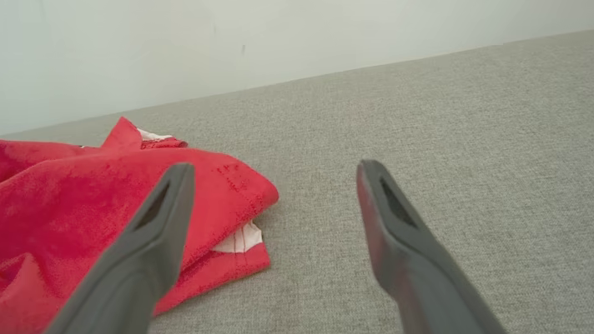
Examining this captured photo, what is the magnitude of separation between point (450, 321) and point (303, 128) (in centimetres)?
26.9

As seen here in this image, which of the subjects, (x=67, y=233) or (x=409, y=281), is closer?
(x=409, y=281)

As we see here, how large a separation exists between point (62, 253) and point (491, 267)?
22.1 centimetres

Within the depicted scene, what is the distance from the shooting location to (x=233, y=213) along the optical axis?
0.732ft

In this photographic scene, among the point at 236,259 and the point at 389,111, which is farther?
the point at 389,111

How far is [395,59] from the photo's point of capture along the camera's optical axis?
1.927ft

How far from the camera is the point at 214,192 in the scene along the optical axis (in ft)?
0.74

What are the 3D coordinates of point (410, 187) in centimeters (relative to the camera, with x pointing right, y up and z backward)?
(6.9, -1.2, -24.8)

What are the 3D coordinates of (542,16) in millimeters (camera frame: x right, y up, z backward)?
(329, 203, -544)

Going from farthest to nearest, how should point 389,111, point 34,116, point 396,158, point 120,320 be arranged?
1. point 34,116
2. point 389,111
3. point 396,158
4. point 120,320

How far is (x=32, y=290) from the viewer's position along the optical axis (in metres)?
0.20

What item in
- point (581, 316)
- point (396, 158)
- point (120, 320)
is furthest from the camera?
point (396, 158)

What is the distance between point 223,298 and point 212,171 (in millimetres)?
70

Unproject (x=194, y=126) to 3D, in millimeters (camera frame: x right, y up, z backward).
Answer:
(-95, 38, -379)

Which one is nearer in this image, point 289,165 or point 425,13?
point 289,165

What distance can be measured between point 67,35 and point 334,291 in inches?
23.12

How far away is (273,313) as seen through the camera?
0.20 metres

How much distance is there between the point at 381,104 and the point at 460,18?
0.30m

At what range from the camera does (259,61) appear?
0.60m

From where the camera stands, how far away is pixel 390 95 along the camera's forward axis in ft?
1.17

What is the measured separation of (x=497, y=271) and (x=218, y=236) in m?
0.14

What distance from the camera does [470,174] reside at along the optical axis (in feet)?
0.81

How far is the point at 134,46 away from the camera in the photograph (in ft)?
1.96
